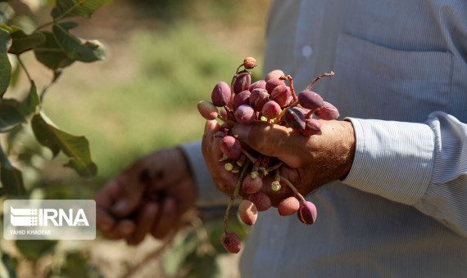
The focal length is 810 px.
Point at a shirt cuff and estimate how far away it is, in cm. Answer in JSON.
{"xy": [392, 159], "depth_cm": 71.3}
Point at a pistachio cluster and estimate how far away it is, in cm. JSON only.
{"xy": [256, 163], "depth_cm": 64.8}
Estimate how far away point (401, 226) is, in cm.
78.8
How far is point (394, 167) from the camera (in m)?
0.71
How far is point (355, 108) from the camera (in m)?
0.80
